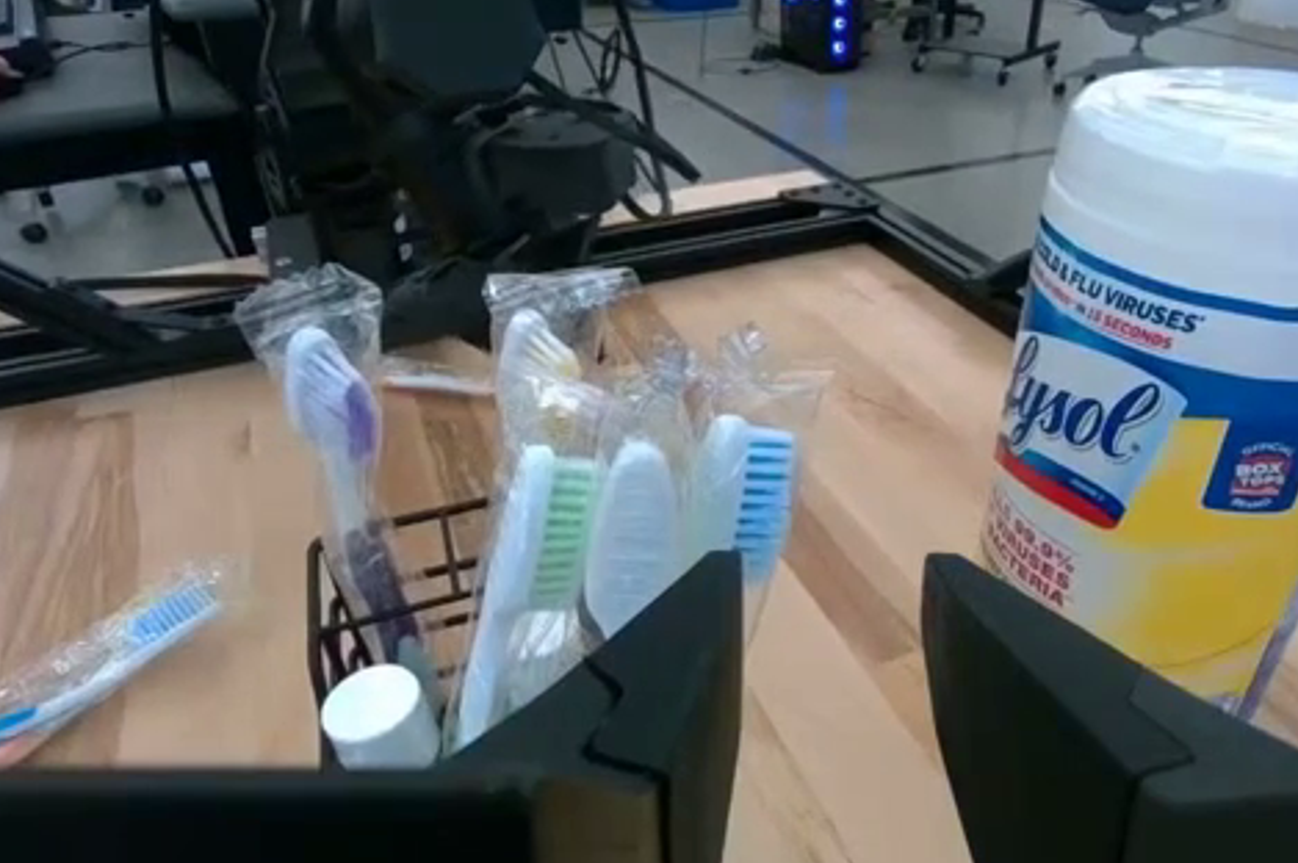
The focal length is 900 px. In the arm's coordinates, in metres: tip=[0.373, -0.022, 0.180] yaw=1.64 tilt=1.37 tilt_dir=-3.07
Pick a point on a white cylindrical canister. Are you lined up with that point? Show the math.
White cylindrical canister: at (1274, 197)
Where the gripper would land if lowered vertically: below the image
Error right in the image ≈ 0.108 m
Error up in the image ≈ 0.116 m
Image right, in the arm's axes = (cos(yaw), sin(yaw)) = (cos(1.64), sin(1.64)) = (-0.069, 0.998)
Image up, in the arm's axes = (-sin(yaw), cos(yaw)) = (-0.998, -0.069)
Move = error right × image right + error up × image up = 0.108 × (-0.069, 0.998) + 0.116 × (-0.998, -0.069) = (-0.123, 0.100) m
Goal = tip + move = (0.373, -0.022) + (-0.123, 0.100) = (0.250, 0.078) m
Length of the move = √((-0.123)² + 0.100²) = 0.159 m
Lined up (within 0.02 m)? 0.159 ≥ 0.02, so no
